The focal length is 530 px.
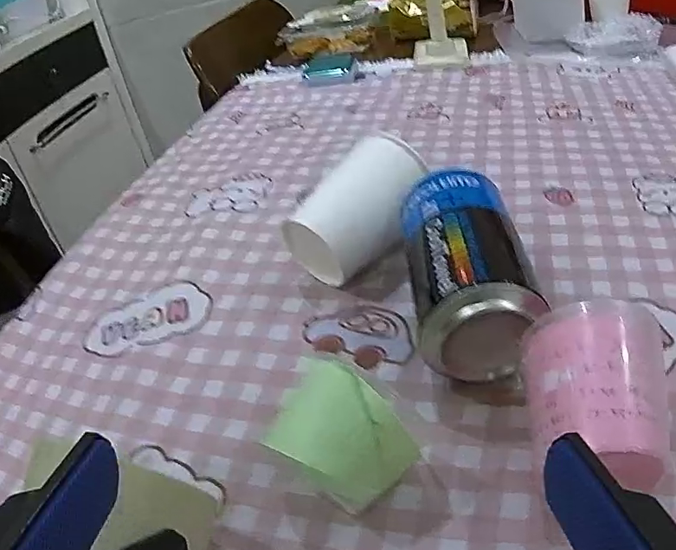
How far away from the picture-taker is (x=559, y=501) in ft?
0.337

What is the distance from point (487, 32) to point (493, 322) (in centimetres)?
67.2

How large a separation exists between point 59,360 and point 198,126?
38.2 centimetres

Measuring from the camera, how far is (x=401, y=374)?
11.13 inches

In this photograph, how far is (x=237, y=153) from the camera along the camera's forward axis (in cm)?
54.9

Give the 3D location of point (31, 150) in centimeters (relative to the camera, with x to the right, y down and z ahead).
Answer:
(-74.4, -30.9, 112.8)

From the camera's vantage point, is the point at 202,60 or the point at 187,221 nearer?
the point at 187,221

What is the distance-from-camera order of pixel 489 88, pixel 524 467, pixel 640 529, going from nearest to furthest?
pixel 640 529 < pixel 524 467 < pixel 489 88

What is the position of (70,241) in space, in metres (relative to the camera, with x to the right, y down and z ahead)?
(-0.700, -0.092, 1.280)

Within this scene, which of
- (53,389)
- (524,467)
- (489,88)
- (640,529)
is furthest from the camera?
(489,88)

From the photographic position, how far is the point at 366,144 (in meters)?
0.351

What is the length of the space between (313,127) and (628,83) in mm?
374

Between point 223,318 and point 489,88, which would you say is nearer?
point 223,318

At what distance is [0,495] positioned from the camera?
25.5 centimetres

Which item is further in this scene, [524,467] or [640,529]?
[524,467]

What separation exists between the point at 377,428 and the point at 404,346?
102 millimetres

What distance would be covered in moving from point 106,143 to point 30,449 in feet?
4.207

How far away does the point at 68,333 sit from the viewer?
0.365 meters

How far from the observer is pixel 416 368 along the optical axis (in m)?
0.284

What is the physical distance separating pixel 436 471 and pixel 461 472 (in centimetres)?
1.2

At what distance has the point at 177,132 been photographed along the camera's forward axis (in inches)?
58.69

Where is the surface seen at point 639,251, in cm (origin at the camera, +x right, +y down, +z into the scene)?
(20.2, -1.7, 31.9)

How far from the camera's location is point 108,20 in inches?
50.82
